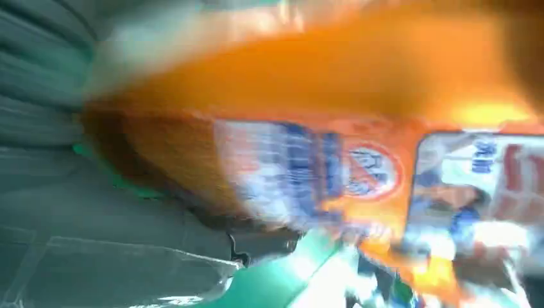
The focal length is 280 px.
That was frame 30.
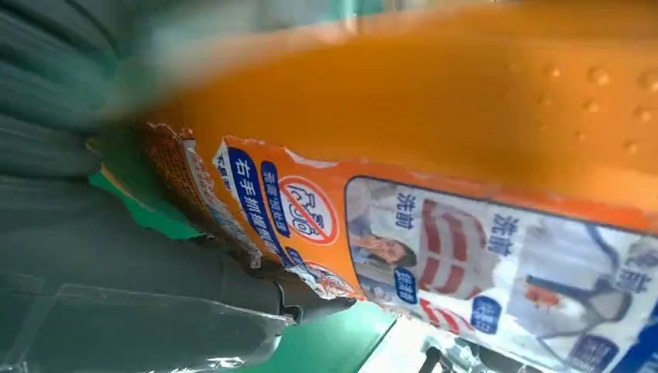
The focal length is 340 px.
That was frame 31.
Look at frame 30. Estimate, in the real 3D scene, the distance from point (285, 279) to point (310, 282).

Approximately 12.8 cm.

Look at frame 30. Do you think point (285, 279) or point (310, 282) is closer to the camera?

Point (285, 279).

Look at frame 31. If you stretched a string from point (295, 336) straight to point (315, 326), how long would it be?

Approximately 3.9 cm.

